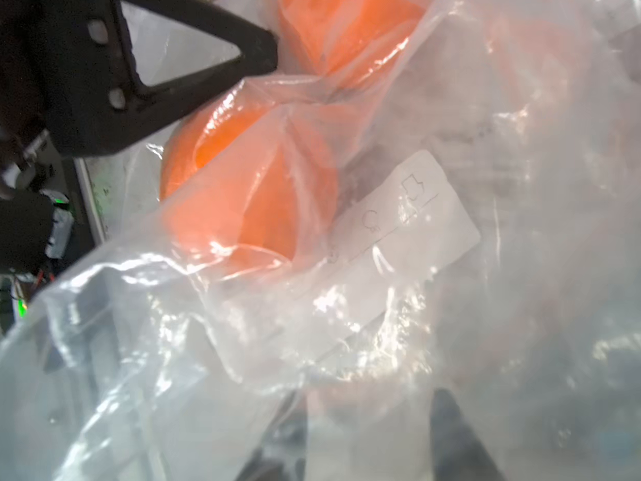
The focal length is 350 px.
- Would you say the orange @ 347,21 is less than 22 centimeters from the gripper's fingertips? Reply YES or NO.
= YES
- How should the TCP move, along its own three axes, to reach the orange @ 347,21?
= left by 1.0 centimeters, up by 8.9 centimeters and forward by 8.8 centimeters
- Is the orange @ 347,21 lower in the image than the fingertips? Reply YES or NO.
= NO
